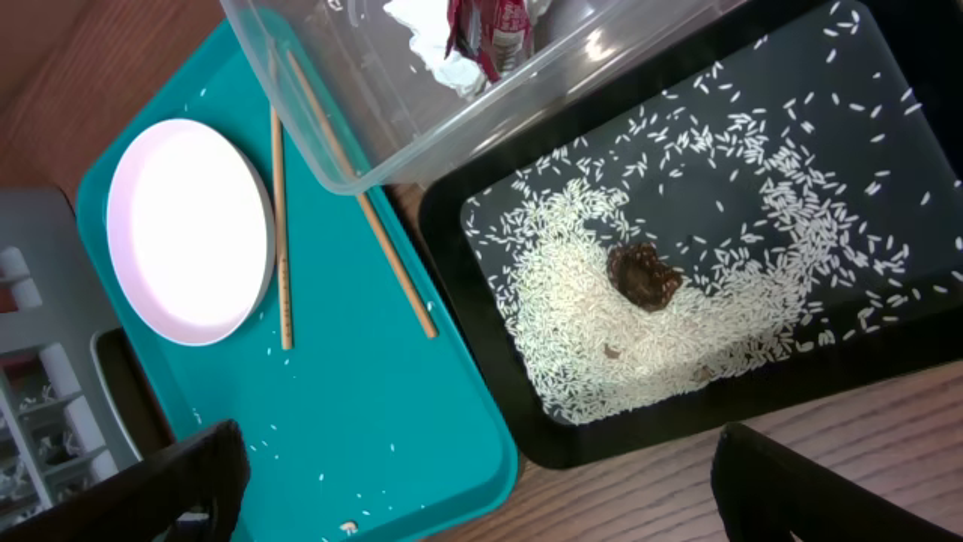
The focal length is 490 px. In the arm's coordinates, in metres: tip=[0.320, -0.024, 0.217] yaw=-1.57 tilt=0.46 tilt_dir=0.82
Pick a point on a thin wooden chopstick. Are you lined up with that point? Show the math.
Thin wooden chopstick: at (376, 225)
Spot straight below the gripper: (601, 287)
Gap right in the picture ≈ -0.158 m
Gap up in the picture ≈ 0.035 m
Picture right, in the arm's axes = (cos(yaw), sin(yaw)) = (cos(-1.57), sin(-1.57)) = (0.001, -1.000)
Picture up, in the arm's axes = (-sin(yaw), cos(yaw)) = (1.000, 0.001)
Move = gap right × picture right + gap up × picture up = -0.158 × (0.001, -1.000) + 0.035 × (1.000, 0.001) = (0.035, 0.158) m
New position = tip + move = (0.320, -0.024) + (0.035, 0.158) = (0.355, 0.134) m
Distance to move = √(0.035² + 0.158²) = 0.162 m
Lined up (within 0.02 m)? 0.162 ≥ 0.02, so no
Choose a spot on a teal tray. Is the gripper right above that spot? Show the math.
Teal tray: at (363, 408)
Spot straight below the gripper: (601, 287)
Gap right in the picture ≈ -0.175 m
Gap up in the picture ≈ -0.106 m
Picture right, in the arm's axes = (cos(yaw), sin(yaw)) = (cos(-1.57), sin(-1.57)) = (0.001, -1.000)
Picture up, in the arm's axes = (-sin(yaw), cos(yaw)) = (1.000, 0.001)
Move = gap right × picture right + gap up × picture up = -0.175 × (0.001, -1.000) + (-0.106) × (1.000, 0.001) = (-0.106, 0.175) m
New position = tip + move = (0.320, -0.024) + (-0.106, 0.175) = (0.214, 0.151) m
Distance to move = √((-0.106)² + 0.175²) = 0.205 m
Lined up (within 0.02 m)? 0.205 ≥ 0.02, so no
